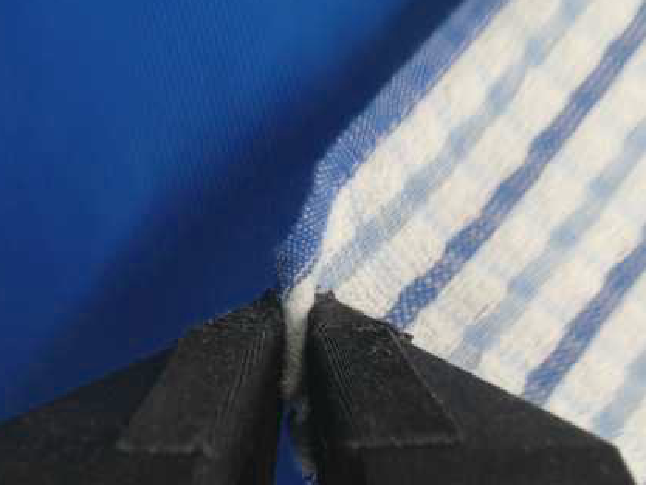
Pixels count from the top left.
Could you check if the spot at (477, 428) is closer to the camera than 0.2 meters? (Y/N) Y
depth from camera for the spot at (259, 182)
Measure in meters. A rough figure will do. roughly 0.19 meters
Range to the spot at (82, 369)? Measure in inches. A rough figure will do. roughly 7 inches
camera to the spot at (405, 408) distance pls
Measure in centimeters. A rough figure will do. roughly 10 centimeters
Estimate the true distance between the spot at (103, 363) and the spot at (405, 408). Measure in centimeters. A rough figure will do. roughly 9 centimeters
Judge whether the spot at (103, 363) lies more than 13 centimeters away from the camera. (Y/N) Y
